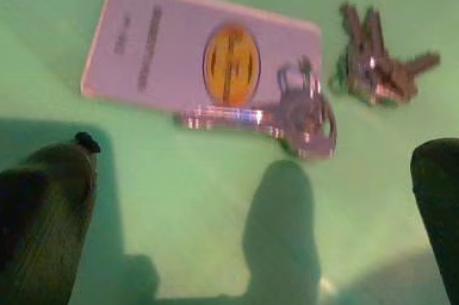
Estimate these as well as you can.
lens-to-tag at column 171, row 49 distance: 18cm.
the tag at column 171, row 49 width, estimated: 7cm.
